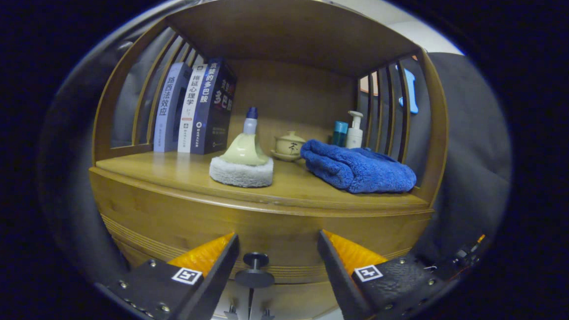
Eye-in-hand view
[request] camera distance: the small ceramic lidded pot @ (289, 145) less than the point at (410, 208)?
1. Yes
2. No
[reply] 2
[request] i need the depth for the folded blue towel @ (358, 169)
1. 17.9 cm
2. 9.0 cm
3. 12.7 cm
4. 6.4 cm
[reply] 1
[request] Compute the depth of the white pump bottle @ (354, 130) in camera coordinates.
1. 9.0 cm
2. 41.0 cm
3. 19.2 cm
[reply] 2
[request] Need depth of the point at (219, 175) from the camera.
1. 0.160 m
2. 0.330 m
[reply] 1
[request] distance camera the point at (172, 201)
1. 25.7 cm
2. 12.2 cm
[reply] 2
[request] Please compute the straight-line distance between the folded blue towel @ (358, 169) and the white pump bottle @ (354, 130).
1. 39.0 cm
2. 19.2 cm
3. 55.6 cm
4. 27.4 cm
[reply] 4
